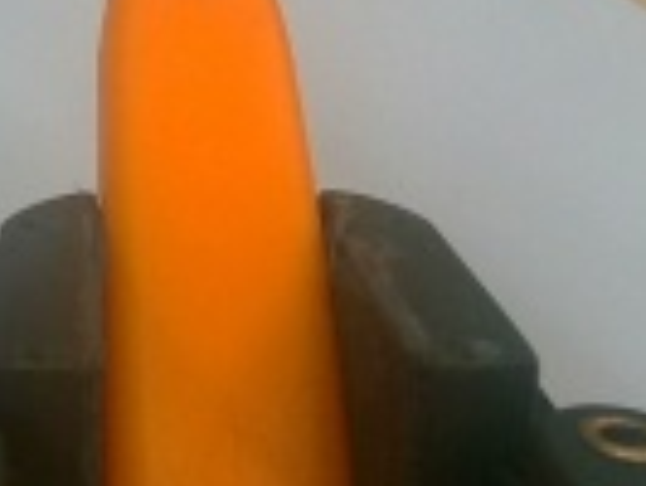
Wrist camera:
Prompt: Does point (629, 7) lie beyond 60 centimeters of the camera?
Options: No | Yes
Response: No

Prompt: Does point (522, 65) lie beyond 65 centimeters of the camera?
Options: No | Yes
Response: No

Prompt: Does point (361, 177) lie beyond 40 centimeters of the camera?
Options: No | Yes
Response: No

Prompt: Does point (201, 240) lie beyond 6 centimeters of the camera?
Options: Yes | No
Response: Yes

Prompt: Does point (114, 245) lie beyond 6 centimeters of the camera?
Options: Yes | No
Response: Yes

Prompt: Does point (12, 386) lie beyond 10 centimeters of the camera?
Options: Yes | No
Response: No

